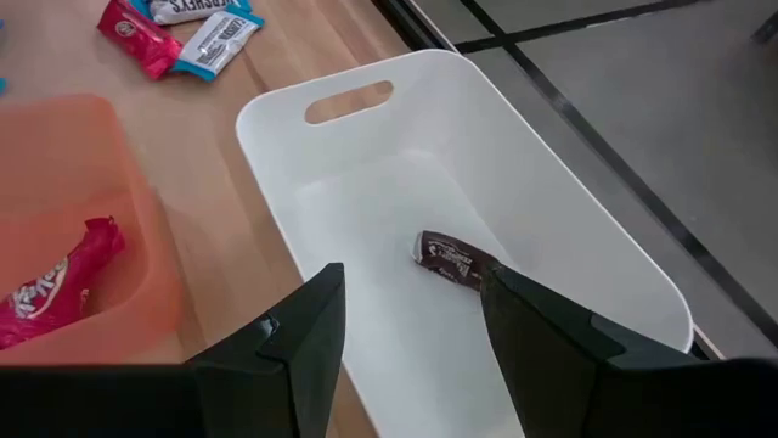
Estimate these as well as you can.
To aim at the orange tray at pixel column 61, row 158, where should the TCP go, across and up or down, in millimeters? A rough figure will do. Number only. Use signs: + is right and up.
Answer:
[-193, +9]
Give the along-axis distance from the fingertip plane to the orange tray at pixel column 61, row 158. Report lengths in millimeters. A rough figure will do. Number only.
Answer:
119
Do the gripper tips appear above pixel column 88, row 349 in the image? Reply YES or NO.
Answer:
YES
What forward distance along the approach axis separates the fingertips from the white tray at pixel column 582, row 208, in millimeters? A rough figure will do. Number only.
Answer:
85
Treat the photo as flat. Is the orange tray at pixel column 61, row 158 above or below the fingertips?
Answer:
above
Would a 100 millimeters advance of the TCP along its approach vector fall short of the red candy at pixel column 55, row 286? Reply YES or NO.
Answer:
NO
